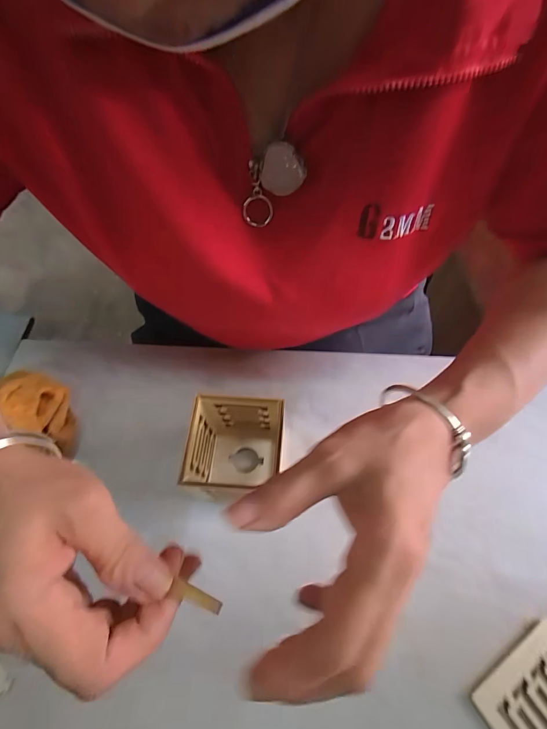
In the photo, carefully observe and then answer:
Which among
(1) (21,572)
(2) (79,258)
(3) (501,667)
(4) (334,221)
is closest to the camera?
(1) (21,572)

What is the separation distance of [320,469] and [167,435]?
0.216 metres

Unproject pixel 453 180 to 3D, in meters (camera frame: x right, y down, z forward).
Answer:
(0.107, -0.109, 0.198)

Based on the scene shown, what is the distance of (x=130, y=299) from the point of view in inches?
47.16

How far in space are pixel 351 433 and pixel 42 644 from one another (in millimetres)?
143

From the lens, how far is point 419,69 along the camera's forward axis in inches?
5.83

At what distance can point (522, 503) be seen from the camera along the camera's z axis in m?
0.294

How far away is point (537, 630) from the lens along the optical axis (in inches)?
9.60

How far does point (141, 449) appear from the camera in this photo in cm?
32.0

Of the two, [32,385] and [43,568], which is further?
[32,385]

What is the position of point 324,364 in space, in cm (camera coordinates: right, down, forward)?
(5.3, 0.0, 34.9)

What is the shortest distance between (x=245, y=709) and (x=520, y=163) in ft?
1.331

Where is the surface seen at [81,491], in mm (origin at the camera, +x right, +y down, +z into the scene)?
(-85, 56, 148)

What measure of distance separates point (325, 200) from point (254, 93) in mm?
67

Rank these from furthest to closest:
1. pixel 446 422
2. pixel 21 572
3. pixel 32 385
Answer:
pixel 32 385
pixel 446 422
pixel 21 572

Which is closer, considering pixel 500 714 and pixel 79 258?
pixel 500 714

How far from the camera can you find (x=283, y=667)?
12.9cm

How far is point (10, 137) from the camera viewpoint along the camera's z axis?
18.1 cm

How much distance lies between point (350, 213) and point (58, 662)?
0.827 ft

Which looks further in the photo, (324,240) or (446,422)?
(324,240)

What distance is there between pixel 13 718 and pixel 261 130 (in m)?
0.419

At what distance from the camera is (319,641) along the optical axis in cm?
12.9

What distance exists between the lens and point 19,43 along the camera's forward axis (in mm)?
152
